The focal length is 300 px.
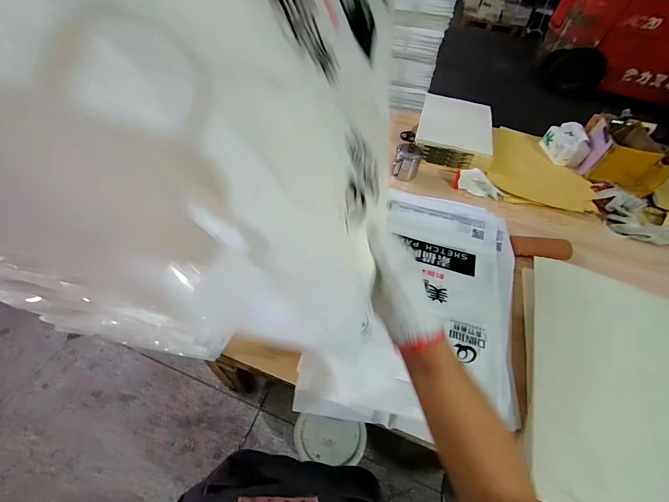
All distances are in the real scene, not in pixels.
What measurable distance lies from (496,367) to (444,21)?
1.844 metres

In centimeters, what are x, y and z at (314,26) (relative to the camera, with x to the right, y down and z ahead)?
(-1.9, -21.4, 29.1)

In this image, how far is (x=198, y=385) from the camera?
1.299 m

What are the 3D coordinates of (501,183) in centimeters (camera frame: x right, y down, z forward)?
(69.9, -28.3, 129.3)

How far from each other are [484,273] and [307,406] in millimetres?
544

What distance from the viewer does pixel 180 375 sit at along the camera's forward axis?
1.320 m

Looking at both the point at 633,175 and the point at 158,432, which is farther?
the point at 158,432

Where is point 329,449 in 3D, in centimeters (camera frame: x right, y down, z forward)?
(-1.7, 67.0, 101.8)

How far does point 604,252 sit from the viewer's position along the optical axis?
40.84 inches

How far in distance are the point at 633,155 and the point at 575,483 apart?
944mm

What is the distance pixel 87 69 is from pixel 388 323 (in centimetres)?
32.8

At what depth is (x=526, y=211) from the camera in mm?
1012

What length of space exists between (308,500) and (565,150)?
1.309 metres

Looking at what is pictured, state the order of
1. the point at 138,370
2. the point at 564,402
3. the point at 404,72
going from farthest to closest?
the point at 404,72 > the point at 138,370 > the point at 564,402

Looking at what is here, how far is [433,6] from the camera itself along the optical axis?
5.455 feet

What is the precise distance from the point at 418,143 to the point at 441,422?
950 mm

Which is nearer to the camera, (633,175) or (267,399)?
(633,175)

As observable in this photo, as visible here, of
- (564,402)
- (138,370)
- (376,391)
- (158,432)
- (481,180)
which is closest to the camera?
(376,391)

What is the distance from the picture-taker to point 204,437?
3.964ft

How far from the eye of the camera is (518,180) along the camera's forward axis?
1.232 metres

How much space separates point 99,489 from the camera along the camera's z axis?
106.8 centimetres

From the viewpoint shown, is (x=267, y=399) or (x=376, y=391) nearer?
(x=376, y=391)

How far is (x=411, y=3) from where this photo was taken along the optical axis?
1672mm
